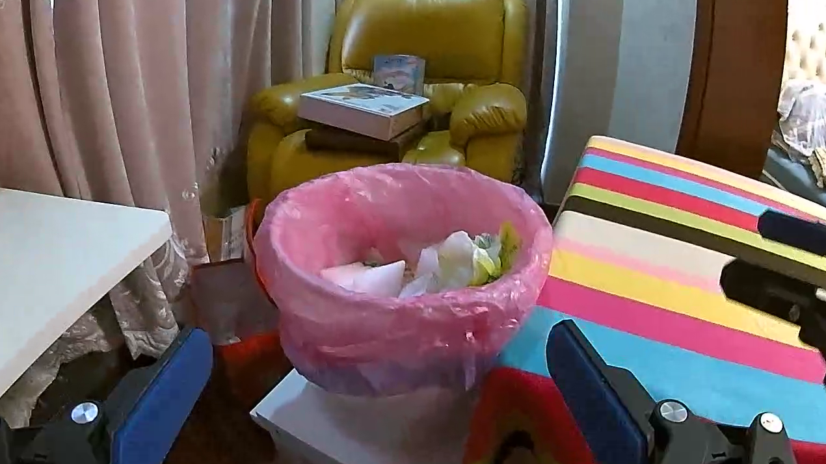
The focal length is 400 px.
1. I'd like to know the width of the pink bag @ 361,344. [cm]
Something like 21.1cm.
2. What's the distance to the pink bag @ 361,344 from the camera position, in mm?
I'd estimate 257mm.
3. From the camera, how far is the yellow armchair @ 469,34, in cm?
Approximately 147.5cm.
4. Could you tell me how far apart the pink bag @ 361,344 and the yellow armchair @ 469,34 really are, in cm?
About 151.4cm.
